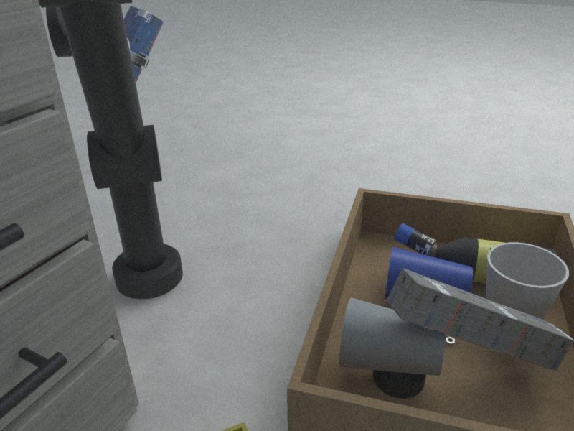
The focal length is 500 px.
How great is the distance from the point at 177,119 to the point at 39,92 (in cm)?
95.8

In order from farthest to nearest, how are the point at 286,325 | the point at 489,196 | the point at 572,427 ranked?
the point at 489,196 > the point at 286,325 > the point at 572,427

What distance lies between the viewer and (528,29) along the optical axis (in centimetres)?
214.1

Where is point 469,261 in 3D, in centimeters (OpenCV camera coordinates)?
(24.2, 6.0, 66.7)

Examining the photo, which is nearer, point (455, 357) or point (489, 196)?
point (455, 357)

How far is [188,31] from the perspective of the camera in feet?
7.268

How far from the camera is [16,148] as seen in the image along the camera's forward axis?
1.081ft

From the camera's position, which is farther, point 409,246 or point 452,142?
point 452,142

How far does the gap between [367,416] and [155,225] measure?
1.185ft

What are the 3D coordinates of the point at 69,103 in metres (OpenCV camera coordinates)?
(-0.601, -0.311, 1.395)

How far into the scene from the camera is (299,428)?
48.4 cm

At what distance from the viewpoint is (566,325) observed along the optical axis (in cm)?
62.3

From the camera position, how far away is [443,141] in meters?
1.127

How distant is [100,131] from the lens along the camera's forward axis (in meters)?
0.556

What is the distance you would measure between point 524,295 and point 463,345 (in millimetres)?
92

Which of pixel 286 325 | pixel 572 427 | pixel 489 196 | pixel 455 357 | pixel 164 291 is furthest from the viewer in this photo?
pixel 489 196

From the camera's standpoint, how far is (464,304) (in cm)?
48.3

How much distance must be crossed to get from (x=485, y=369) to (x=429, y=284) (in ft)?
0.530

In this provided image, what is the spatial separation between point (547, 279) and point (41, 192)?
56.0 centimetres

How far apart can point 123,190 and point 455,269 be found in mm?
420

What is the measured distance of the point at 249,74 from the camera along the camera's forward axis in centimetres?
161.6

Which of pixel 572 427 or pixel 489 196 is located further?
pixel 489 196

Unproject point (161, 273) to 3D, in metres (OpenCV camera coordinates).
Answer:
(-0.167, 0.077, 0.673)
